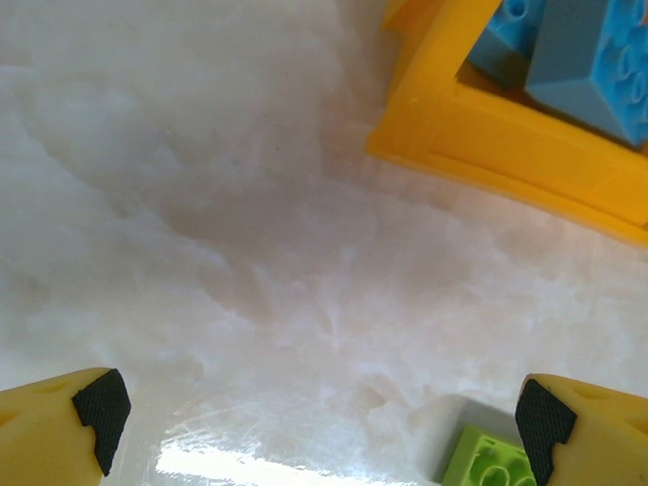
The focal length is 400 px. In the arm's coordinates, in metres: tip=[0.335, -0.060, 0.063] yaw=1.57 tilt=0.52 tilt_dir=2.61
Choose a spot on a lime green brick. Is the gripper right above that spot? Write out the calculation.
Lime green brick: at (484, 460)
Going straight down, the gripper lands at: (280, 341)
Offset right in the image ≈ 0.078 m
Offset up in the image ≈ -0.049 m
Image right, in the arm's axes = (cos(yaw), sin(yaw)) = (cos(1.57), sin(1.57)) = (0.001, 1.000)
Image up, in the arm's axes = (-sin(yaw), cos(yaw)) = (-1.000, 0.001)
Move = offset right × image right + offset up × image up = 0.078 × (0.001, 1.000) + (-0.049) × (-1.000, 0.001) = (0.049, 0.078) m
New position = tip + move = (0.335, -0.060) + (0.049, 0.078) = (0.384, 0.018) m
Length of the move = √(0.049² + 0.078²) = 0.092 m
Lined up (within 0.02 m)? 0.092 ≥ 0.02, so no
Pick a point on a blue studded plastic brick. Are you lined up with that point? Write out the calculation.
Blue studded plastic brick: at (588, 71)
Going straight down, the gripper lands at: (280, 341)
Offset right in the image ≈ 0.078 m
Offset up in the image ≈ 0.084 m
Image right, in the arm's axes = (cos(yaw), sin(yaw)) = (cos(1.57), sin(1.57)) = (0.001, 1.000)
Image up, in the arm's axes = (-sin(yaw), cos(yaw)) = (-1.000, 0.001)
Move = offset right × image right + offset up × image up = 0.078 × (0.001, 1.000) + 0.084 × (-1.000, 0.001) = (-0.084, 0.078) m
New position = tip + move = (0.335, -0.060) + (-0.084, 0.078) = (0.251, 0.018) m
Length of the move = √((-0.084)² + 0.078²) = 0.115 m
Lined up (within 0.02 m)? 0.115 ≥ 0.02, so no
